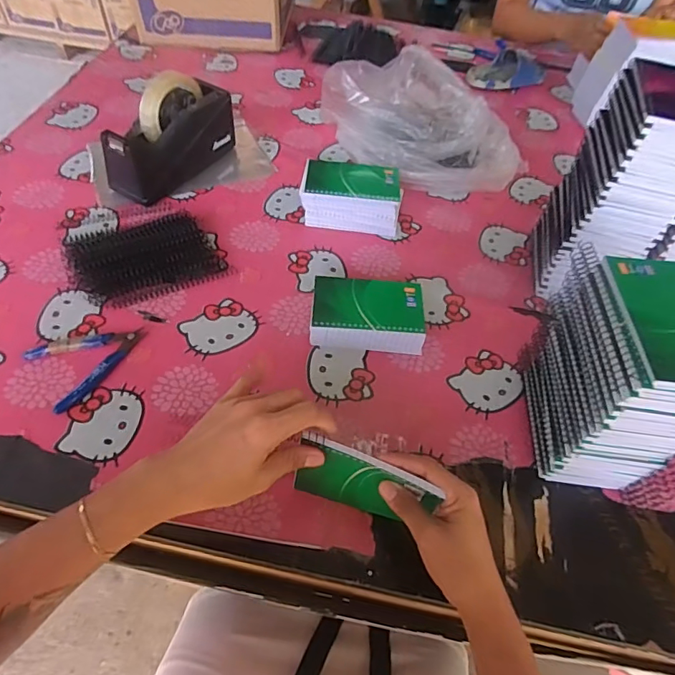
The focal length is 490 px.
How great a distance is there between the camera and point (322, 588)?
0.432m

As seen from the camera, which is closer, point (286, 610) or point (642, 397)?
point (642, 397)

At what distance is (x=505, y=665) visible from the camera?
1.176ft

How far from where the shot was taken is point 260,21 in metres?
0.976

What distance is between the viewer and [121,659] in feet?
3.644

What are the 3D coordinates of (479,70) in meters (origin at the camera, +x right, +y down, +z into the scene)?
(0.302, -0.566, 1.033)

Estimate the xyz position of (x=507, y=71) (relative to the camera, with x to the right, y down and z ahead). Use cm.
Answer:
(35.3, -55.2, 101.1)

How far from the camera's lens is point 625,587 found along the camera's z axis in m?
0.442

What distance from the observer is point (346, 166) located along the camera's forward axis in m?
0.701

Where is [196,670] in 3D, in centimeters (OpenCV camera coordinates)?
(-14.9, 35.3, 51.6)

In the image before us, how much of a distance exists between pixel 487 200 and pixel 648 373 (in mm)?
486

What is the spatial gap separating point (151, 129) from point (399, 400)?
0.510 metres

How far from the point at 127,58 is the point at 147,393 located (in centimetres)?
83.3

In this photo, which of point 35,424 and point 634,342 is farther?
point 35,424

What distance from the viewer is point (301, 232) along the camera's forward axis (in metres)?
0.699

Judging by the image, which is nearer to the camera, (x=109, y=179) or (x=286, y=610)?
(x=286, y=610)

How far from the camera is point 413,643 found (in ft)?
1.929

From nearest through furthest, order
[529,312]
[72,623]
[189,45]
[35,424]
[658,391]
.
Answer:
[658,391] → [35,424] → [529,312] → [189,45] → [72,623]

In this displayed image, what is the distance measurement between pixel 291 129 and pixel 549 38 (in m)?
0.745

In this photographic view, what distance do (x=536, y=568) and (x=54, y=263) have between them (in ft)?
2.125

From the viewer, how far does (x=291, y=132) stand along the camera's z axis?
33.77 inches

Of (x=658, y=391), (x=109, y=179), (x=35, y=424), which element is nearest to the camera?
(x=658, y=391)

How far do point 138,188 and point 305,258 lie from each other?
0.823 ft
